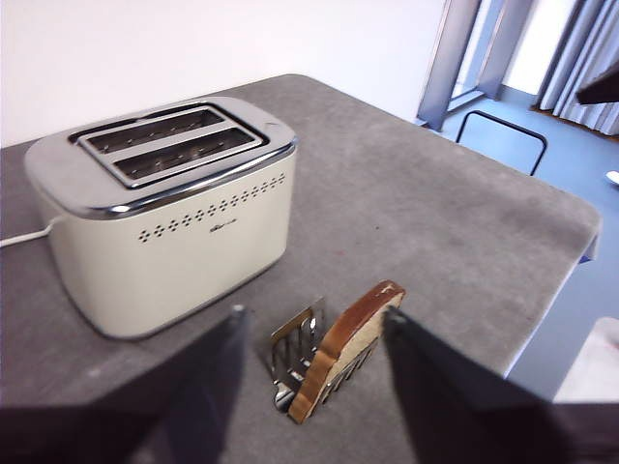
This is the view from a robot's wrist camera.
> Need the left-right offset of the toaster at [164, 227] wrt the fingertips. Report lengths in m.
left: 0.133
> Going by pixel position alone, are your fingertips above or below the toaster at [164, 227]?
below
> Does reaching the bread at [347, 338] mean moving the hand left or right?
right
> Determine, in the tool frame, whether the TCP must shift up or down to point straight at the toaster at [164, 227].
down
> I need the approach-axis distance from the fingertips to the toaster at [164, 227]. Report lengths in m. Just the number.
0.248
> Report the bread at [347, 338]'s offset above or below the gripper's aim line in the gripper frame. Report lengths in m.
down: 0.124
